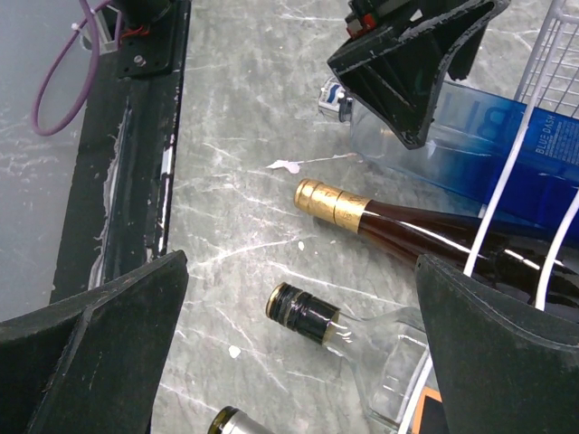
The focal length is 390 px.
For reaching the bottle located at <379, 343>, does the gold cap located at <331, 203> go up or down in the picture?
Answer:
down
With fingers that open to 10 millimeters, is the gold cap located at <331, 203> too wide for the gripper to close around it?
Answer:
yes
Which side of the image should the bottle move toward to become horizontally centred?
Answer:
left
